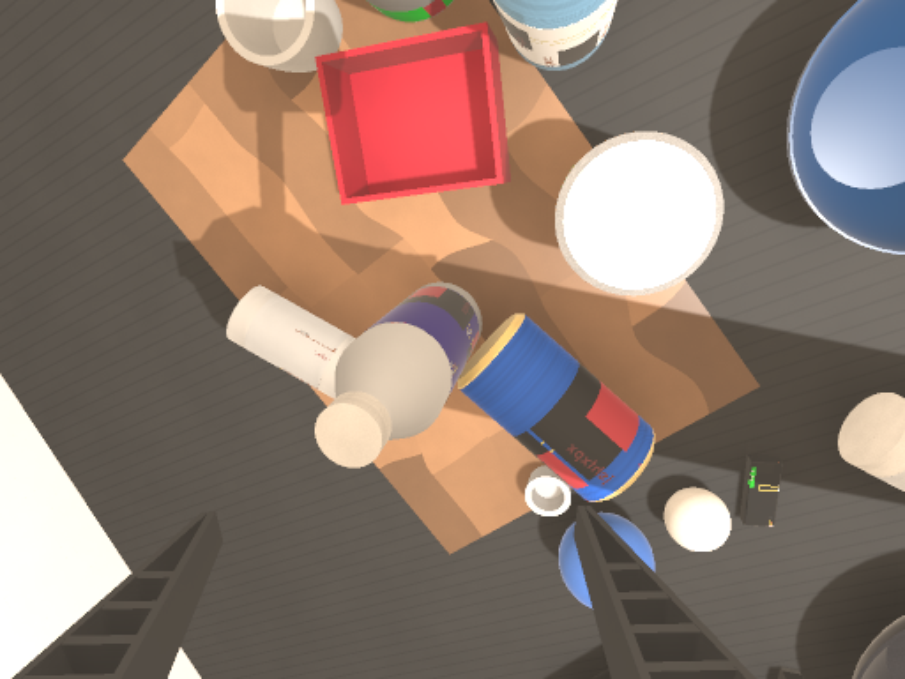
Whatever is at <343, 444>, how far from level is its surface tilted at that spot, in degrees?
0
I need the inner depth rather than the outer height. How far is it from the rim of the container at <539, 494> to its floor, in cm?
1.5
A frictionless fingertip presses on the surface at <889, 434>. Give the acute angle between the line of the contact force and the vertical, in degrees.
89
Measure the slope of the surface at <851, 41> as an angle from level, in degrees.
57
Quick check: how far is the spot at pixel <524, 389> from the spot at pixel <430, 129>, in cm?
17.9
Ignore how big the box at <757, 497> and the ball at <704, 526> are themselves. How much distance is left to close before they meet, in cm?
1.5
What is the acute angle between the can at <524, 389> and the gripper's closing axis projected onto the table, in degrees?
40
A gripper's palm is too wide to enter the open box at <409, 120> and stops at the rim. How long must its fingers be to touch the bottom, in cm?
4.3
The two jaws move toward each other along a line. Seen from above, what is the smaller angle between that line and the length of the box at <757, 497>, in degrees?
87
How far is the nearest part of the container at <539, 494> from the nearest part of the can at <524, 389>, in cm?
1.2
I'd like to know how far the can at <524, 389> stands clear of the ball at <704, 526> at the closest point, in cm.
4.9
